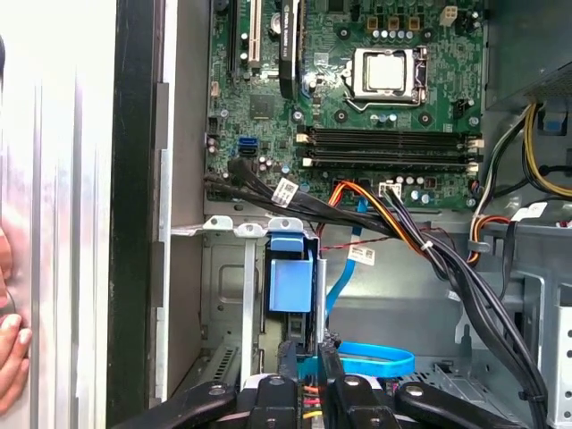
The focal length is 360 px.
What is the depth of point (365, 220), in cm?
26.8
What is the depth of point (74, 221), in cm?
34.3
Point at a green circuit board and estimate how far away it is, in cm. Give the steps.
Location: (247, 106)
Endpoints: (210, 95), (480, 105)
Span in the image = √((480 - 210)² + (105 - 95)²) = 270 px
Actual span ≈ 24.1 cm
Depth = focal length × actual span / span in the image = 360 × 24.1 / 270 = 32.1 cm
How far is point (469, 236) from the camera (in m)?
0.321
